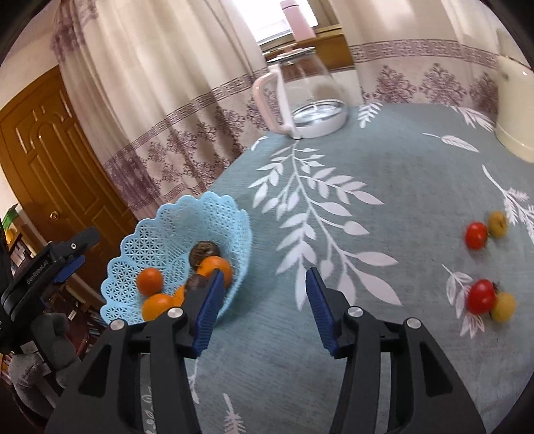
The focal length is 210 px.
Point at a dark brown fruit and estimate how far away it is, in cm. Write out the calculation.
Position in the image: (204, 249)
Edges: (188, 261), (216, 244)
Span in the image = sqrt((216 - 188)^2 + (261 - 244)^2) = 33 px
Physical span ≈ 3.9 cm
Depth = focal length * physical span / span in the image = 210 * 3.9 / 33 = 24.8 cm
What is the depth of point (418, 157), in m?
0.229
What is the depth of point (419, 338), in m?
0.052
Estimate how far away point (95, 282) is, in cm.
122.7
